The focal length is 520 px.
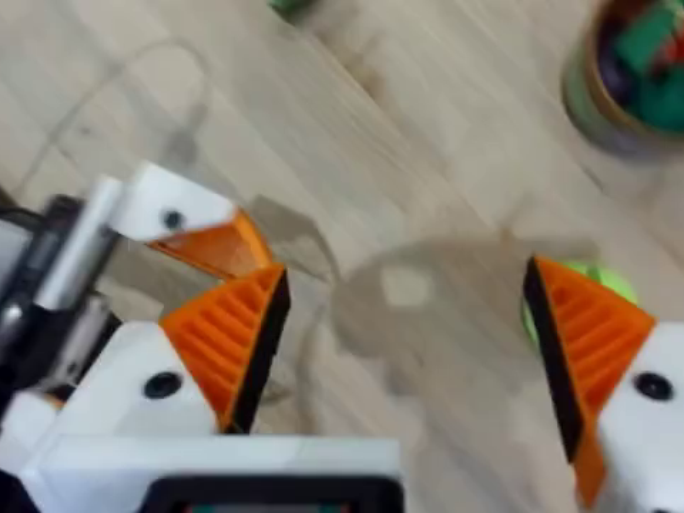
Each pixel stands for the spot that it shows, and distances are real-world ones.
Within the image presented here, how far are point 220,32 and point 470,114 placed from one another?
0.225 metres

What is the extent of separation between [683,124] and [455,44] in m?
0.187

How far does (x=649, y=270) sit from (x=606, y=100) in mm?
166

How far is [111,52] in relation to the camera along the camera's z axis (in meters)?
0.466

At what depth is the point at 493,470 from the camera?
431 mm

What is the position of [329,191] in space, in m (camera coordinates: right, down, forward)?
(-0.010, -0.055, 0.445)

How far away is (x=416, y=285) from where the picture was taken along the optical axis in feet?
1.431

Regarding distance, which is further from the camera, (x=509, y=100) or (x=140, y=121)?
(x=140, y=121)

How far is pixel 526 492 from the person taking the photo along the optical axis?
42.7 centimetres

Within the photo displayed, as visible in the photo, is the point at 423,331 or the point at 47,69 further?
the point at 47,69

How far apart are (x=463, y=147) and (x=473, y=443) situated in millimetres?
250

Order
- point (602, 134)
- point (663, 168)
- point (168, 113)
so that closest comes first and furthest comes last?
point (602, 134) → point (663, 168) → point (168, 113)

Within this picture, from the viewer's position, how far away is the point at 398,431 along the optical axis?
44.2 cm

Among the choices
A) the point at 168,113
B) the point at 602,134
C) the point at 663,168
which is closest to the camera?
the point at 602,134

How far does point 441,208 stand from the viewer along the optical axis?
17.00 inches

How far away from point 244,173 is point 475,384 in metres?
0.265

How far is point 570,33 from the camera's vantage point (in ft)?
1.360

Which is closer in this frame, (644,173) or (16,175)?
(644,173)

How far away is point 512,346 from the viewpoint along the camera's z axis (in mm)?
426

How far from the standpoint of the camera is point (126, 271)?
1.548 ft

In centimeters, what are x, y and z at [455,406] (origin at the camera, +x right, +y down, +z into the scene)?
(9.6, 12.7, 43.4)

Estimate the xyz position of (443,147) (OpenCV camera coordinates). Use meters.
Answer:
(0.086, -0.092, 0.430)

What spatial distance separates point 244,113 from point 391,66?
0.429ft
